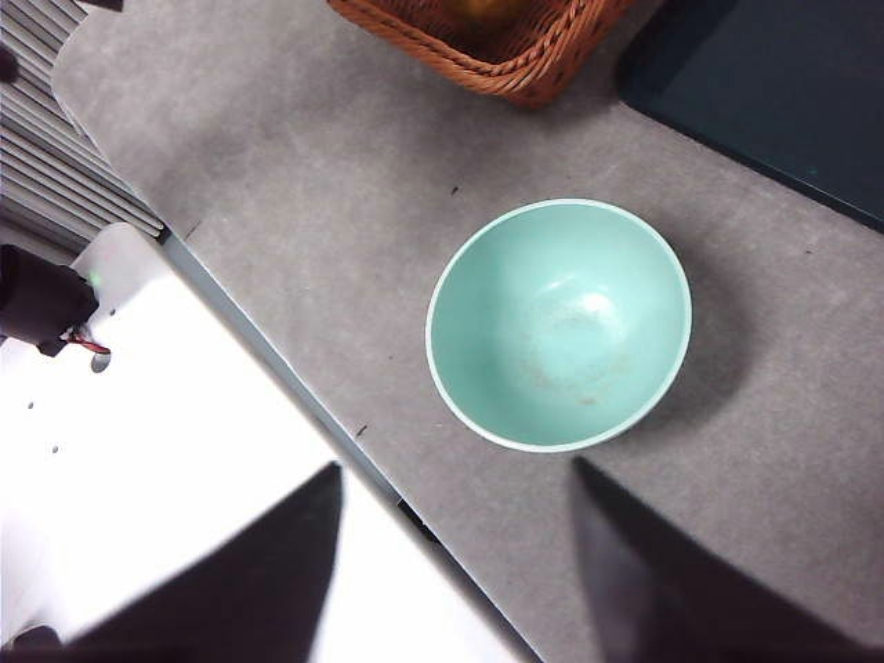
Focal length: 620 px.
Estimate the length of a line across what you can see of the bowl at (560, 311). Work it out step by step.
Physical span ≈ 12.0 cm
Edge pixels: (427, 325), (689, 325)
Span in pixels = 689 - 427 = 262 px
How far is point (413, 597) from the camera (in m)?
0.32
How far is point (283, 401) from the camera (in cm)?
38.5
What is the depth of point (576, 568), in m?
0.29
